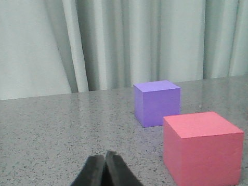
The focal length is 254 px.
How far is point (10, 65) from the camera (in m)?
0.621
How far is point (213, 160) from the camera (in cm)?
24.6
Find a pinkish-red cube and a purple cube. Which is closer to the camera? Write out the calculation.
Pinkish-red cube: pixel (202, 149), depth: about 24.1 cm
Purple cube: pixel (156, 102), depth: about 39.8 cm
Depths: 24.1 < 39.8
Closer: pinkish-red cube
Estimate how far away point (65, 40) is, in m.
0.631
